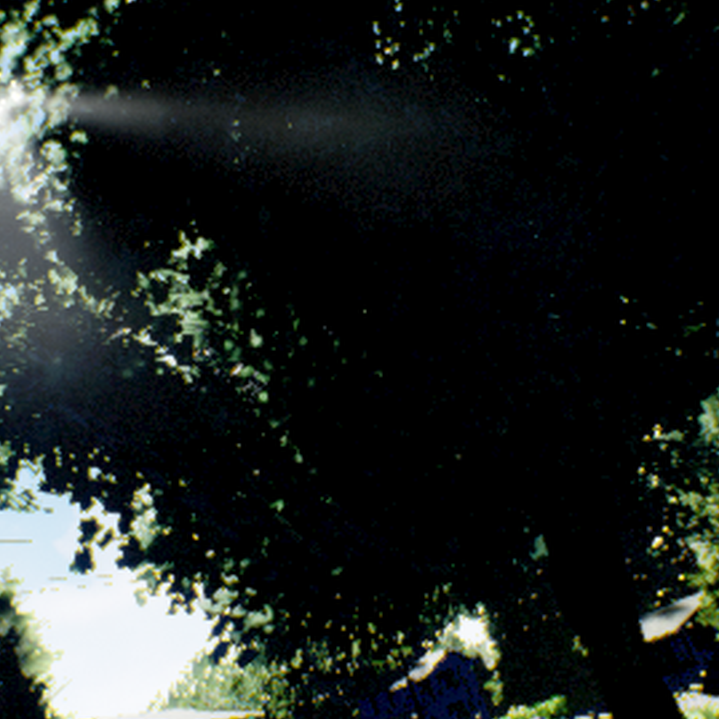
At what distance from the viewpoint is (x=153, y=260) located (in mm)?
10379

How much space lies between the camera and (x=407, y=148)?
1457 cm

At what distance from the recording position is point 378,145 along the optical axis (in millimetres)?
16193

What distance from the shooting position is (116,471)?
11.9m

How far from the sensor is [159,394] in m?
12.5

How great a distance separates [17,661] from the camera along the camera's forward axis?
67.6 m

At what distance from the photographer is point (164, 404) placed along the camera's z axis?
481 inches
